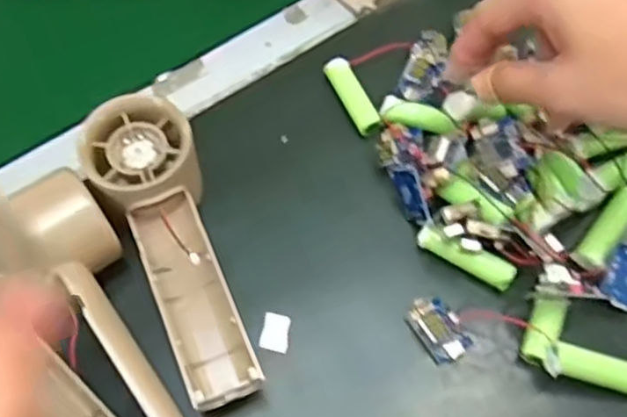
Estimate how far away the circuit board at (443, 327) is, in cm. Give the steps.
Edge pixels: (417, 298), (460, 357)
Real span ≈ 3.6 cm
Span in pixels = √((460 - 417)² + (357 - 298)²) = 73 px
Focal length ≈ 700 px
Depth = focal length × real span / span in pixels = 700 × 3.6 / 73 = 34.5 cm
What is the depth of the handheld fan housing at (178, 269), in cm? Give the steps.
Edge pixels: (114, 97), (251, 394)
Real span ≈ 16.4 cm
Span in pixels = √((251 - 114)² + (394 - 97)²) = 327 px
Depth = focal length × real span / span in pixels = 700 × 16.4 / 327 = 35.1 cm
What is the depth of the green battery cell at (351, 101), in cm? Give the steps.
Edge pixels: (331, 59), (371, 128)
Real span ≈ 4.7 cm
Span in pixels = √((371 - 331)² + (128 - 59)²) = 80 px
Depth = focal length × real span / span in pixels = 700 × 4.7 / 80 = 41.1 cm
